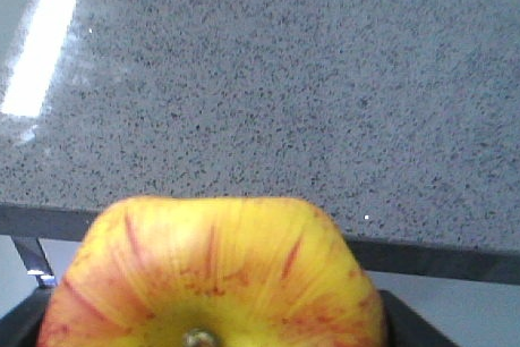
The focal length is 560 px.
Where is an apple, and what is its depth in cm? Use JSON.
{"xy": [211, 345], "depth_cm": 9.5}
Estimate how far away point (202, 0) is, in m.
0.46
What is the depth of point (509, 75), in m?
0.42
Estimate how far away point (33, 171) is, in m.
0.35
